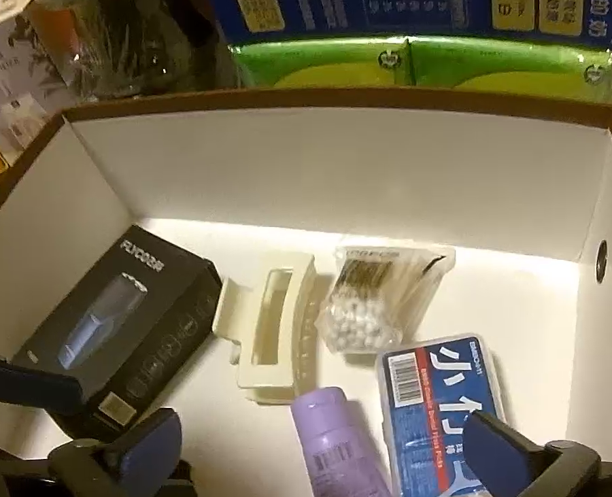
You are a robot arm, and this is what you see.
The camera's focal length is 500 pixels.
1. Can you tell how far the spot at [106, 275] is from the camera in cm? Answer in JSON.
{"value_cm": 30.5}
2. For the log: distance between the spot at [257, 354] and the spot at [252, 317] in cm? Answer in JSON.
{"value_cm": 2.2}
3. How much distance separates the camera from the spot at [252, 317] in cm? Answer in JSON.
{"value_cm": 27.9}
